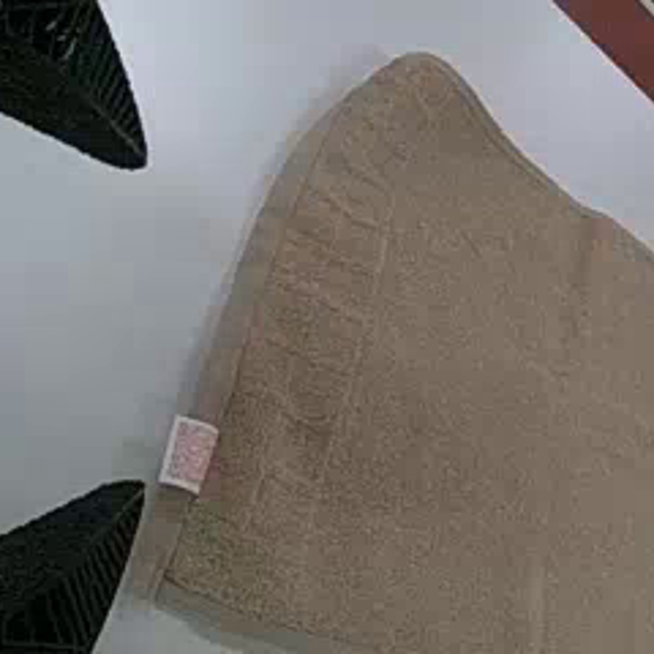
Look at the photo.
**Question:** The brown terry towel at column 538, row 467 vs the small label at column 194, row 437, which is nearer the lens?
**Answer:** The small label is closer to the camera.

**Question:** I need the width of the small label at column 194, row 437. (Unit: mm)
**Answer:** Roughly 17 millimeters.

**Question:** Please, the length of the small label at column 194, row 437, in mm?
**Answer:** I'd guess 26 millimeters.

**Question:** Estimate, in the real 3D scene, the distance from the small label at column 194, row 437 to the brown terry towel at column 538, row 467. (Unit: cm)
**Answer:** My estimate is 19.7 centimeters.

